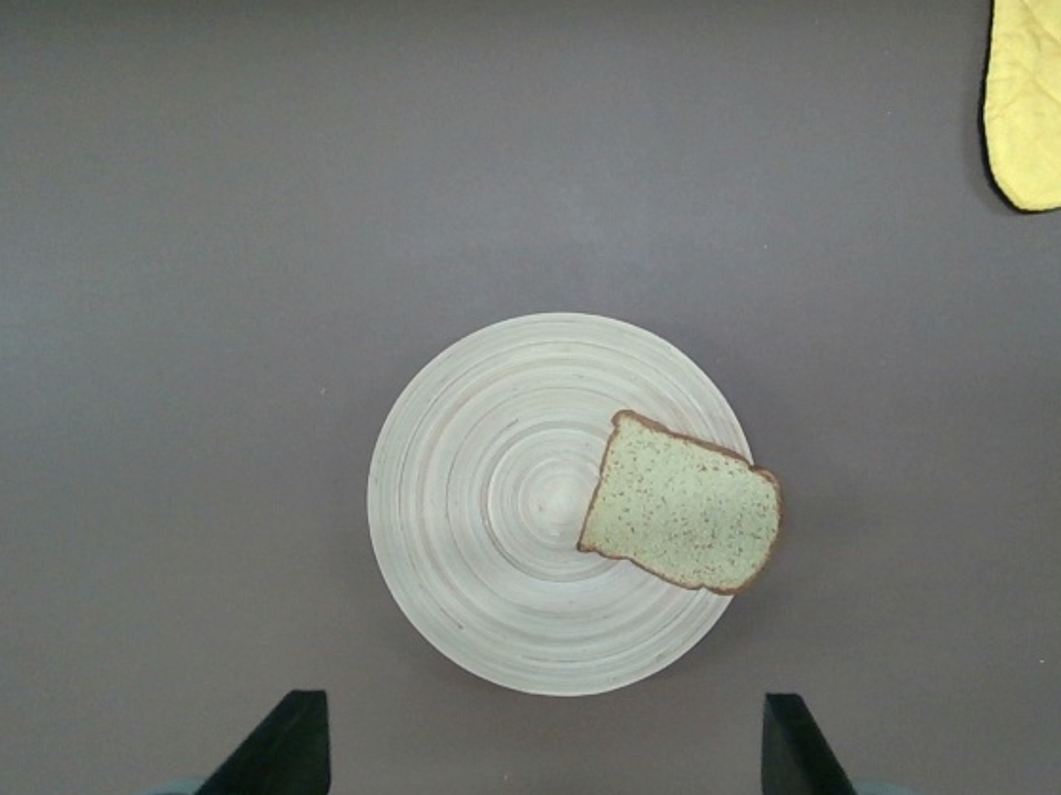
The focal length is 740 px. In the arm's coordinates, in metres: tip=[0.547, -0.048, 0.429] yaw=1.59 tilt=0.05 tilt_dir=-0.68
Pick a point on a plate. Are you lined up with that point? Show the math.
Plate: pixel (490, 444)
Going straight down, the gripper lands at: (599, 442)
Offset right in the image ~ -0.087 m
Offset up in the image ~ -0.001 m
Image right, in the arm's axes = (cos(yaw), sin(yaw)) = (cos(1.59), sin(1.59)) = (-0.019, 1.000)
Image up, in the arm's axes = (-sin(yaw), cos(yaw)) = (-1.000, -0.019)
Move = offset right * image right + offset up * image up = -0.087 * (-0.019, 1.000) + (-0.001) * (-1.000, -0.019) = (0.003, -0.087) m
Target = tip + move = (0.547, -0.048) + (0.003, -0.087) = (0.550, -0.135) m
Distance to move = sqrt(0.003**2 + (-0.087)**2) = 0.087 m
Lined up (within 0.02 m)? 0.087 >= 0.02, so no
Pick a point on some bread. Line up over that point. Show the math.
Bread: pixel (680, 507)
Going straight down, the gripper lands at: (599, 442)
Offset right in the image ~ 0.061 m
Offset up in the image ~ -0.045 m
Image right, in the arm's axes = (cos(yaw), sin(yaw)) = (cos(1.59), sin(1.59)) = (-0.019, 1.000)
Image up, in the arm's axes = (-sin(yaw), cos(yaw)) = (-1.000, -0.019)
Move = offset right * image right + offset up * image up = 0.061 * (-0.019, 1.000) + (-0.045) * (-1.000, -0.019) = (0.044, 0.062) m
Target = tip + move = (0.547, -0.048) + (0.044, 0.062) = (0.591, 0.014) m
Distance to move = sqrt(0.044**2 + 0.062**2) = 0.076 m
Lined up before the move (within 0.02 m)? 0.076 >= 0.02, so no
